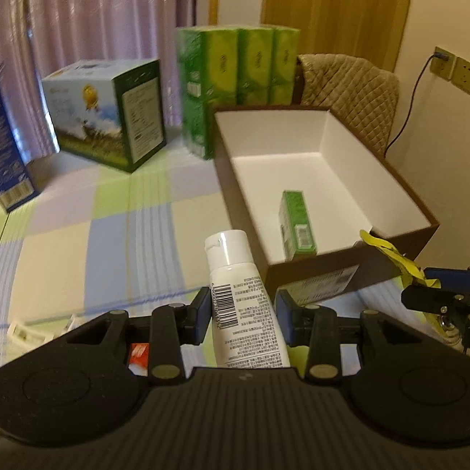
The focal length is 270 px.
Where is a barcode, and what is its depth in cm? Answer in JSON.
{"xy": [223, 299], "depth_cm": 14.2}
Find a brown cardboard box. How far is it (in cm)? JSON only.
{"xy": [267, 150], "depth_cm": 55.1}
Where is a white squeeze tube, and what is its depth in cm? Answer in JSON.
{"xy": [247, 335], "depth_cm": 13.2}
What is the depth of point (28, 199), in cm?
42.5
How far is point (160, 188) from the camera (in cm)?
47.5
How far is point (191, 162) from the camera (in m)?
0.533
